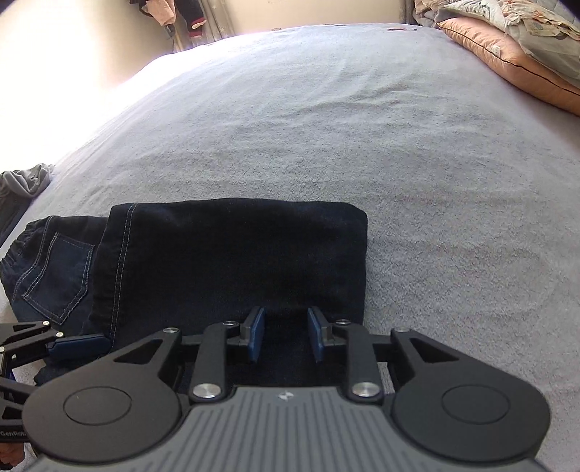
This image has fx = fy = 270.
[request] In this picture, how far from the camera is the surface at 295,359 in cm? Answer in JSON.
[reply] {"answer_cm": 12.9}
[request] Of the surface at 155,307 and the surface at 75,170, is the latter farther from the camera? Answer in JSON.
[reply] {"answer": true}
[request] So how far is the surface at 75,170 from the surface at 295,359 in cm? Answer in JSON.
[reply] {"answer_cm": 66.8}
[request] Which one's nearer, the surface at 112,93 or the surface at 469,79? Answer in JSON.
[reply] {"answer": "surface at 469,79"}
